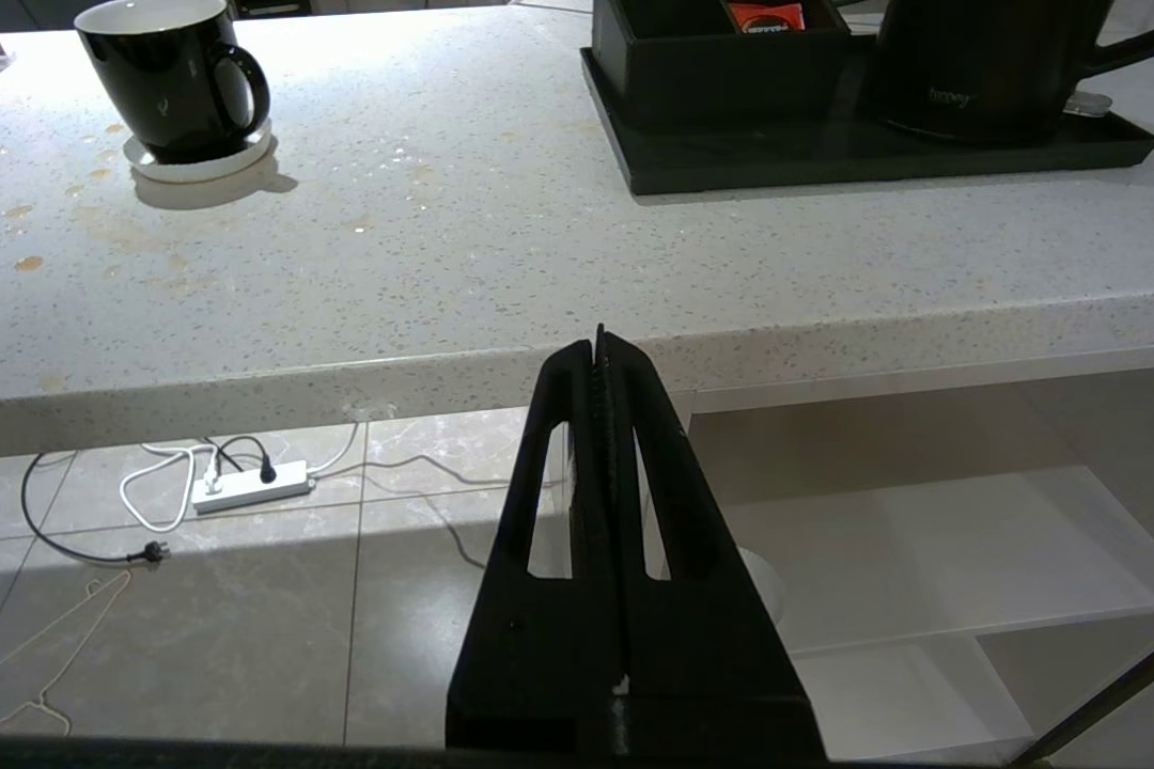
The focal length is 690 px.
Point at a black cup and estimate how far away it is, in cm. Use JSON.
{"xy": [162, 75], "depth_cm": 42.0}
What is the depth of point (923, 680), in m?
0.953
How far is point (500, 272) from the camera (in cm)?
37.7
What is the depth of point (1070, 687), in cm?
81.4
